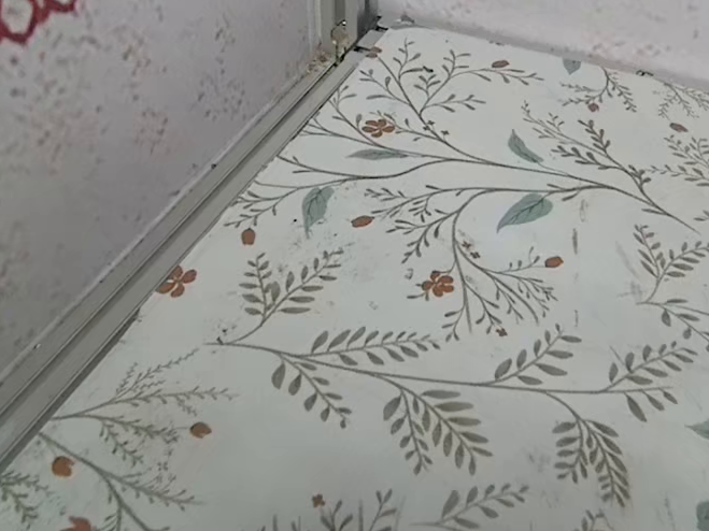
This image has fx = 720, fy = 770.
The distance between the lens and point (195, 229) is 32.3 cm.
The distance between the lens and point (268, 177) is 34.4 cm.
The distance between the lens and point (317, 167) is 34.7 cm.
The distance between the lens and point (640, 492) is 22.6 cm.
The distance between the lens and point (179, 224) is 34.4 cm.
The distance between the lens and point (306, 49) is 44.9 cm.
